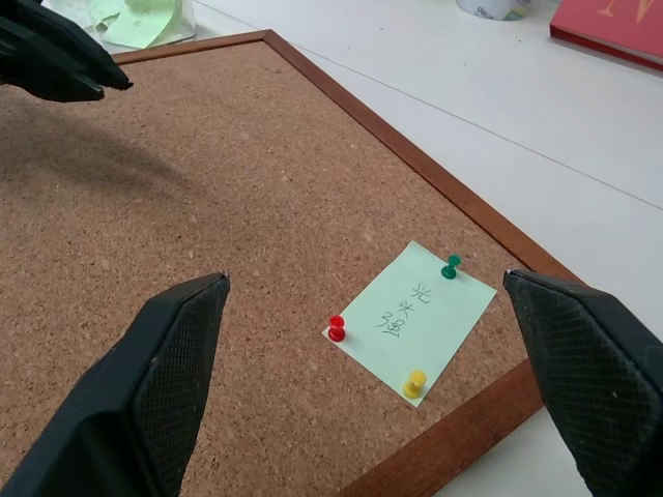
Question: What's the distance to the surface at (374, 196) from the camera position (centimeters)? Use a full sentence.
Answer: The camera sees the surface at (374, 196) at a depth of 25.1 cm.

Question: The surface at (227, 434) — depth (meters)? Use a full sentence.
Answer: From where the picture was taken, the surface at (227, 434) is about 0.152 m away.

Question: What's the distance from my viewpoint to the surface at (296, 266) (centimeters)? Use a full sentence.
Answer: The range from the camera to the surface at (296, 266) is 21.0 cm.

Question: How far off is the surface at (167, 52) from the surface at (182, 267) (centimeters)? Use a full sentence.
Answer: The real-world distance between the surface at (182, 267) and the surface at (167, 52) is approximately 25.5 cm.

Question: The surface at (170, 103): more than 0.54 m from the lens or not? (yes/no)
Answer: No.

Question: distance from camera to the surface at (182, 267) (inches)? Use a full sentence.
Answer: Relative to the camera, the surface at (182, 267) sits at a depth of 8.0 in.

